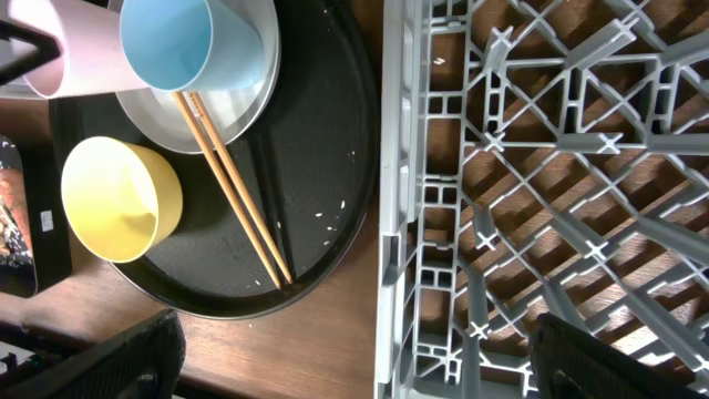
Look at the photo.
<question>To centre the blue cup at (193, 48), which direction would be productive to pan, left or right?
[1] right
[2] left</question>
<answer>2</answer>
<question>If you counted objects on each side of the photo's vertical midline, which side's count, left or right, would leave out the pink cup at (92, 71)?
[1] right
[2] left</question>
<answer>1</answer>
